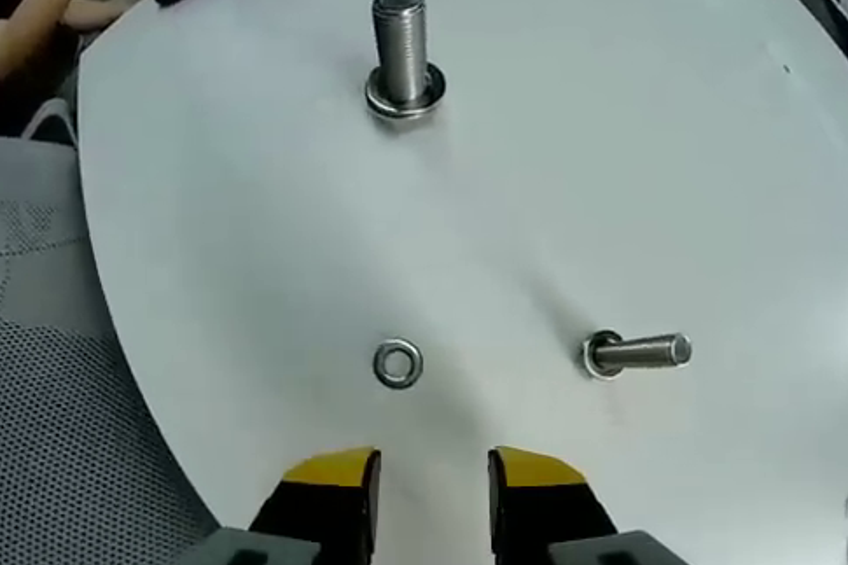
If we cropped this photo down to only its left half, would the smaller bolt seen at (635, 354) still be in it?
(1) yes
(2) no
(2)
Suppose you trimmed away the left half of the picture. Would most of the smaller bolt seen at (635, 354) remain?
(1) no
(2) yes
(2)
